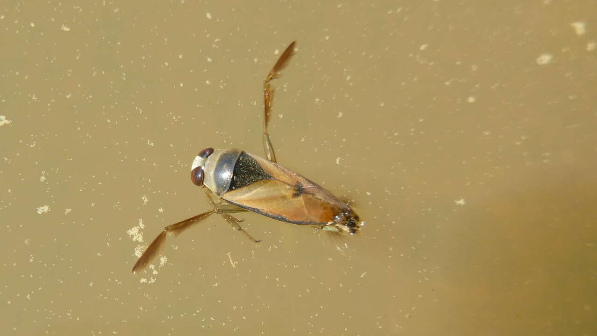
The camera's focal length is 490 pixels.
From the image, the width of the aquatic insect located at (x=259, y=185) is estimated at 0.015 m.
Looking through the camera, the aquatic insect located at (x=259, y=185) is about 0.040 m away.
